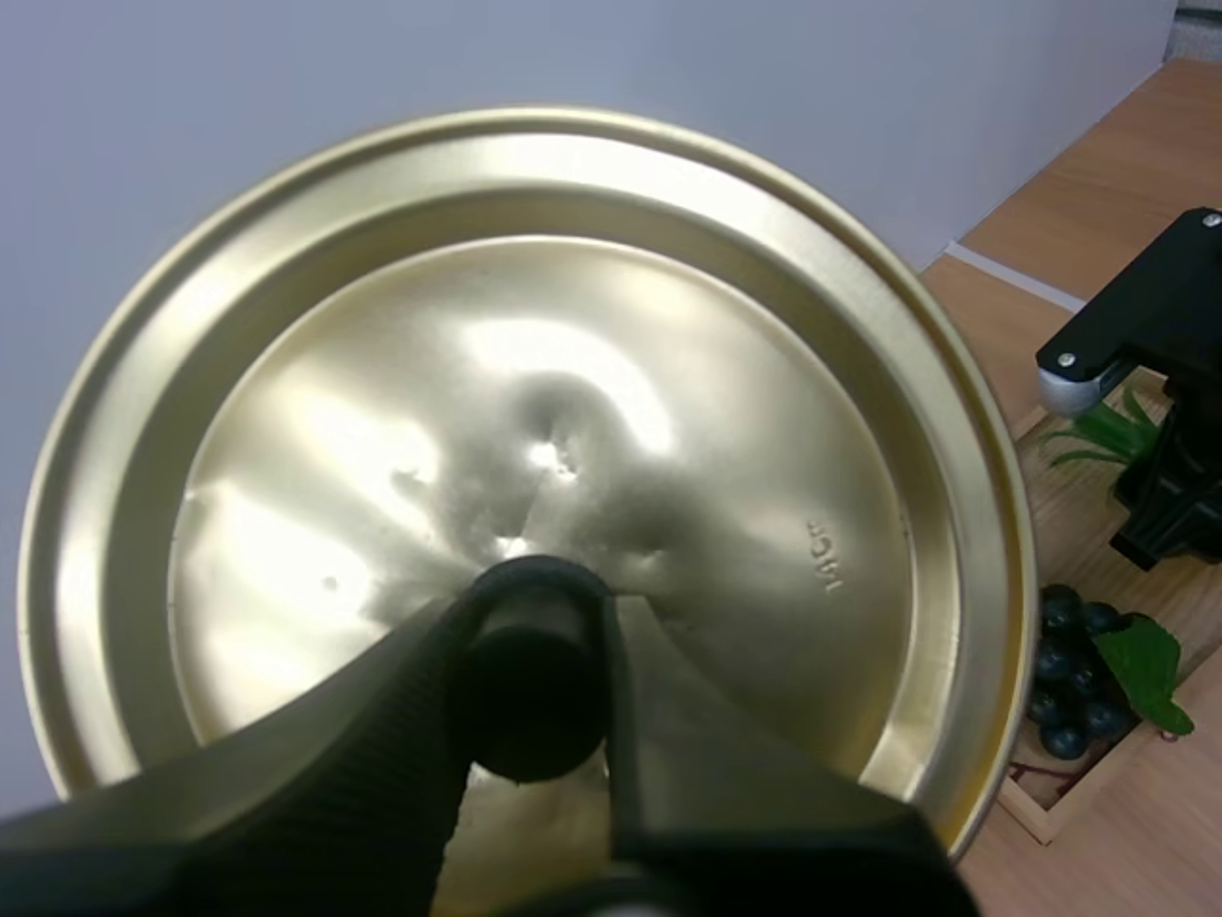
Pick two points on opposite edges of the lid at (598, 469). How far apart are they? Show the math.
Actual size ~ 20.5 cm
Edge pixels: (53, 433), (1023, 497)
Size in the image = sqrt((1023 - 53)**2 + (497 - 433)**2) = 972 px
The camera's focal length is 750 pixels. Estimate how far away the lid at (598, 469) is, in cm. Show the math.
Distance = focal length * actual size / size in the image = 750 * 20.5 / 972 = 15.8 cm
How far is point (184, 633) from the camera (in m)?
0.159
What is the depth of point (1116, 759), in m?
0.356
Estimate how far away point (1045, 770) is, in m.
0.375
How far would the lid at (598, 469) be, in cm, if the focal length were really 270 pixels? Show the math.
Distance = focal length * actual size / size in the image = 270 * 20.5 / 972 = 5.7 cm
